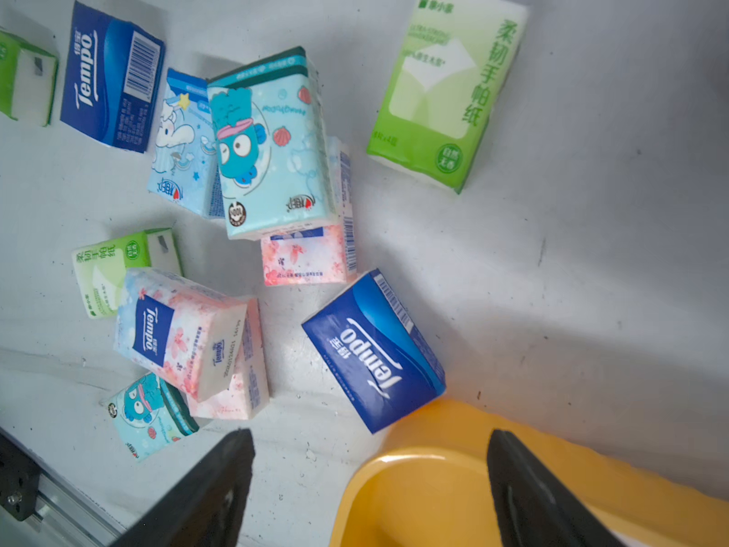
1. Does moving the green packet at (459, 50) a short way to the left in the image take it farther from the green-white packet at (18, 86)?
no
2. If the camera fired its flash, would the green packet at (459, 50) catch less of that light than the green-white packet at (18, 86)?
no
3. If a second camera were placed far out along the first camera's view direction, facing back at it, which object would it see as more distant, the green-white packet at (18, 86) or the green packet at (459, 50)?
the green packet
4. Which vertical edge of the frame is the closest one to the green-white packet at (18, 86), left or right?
left
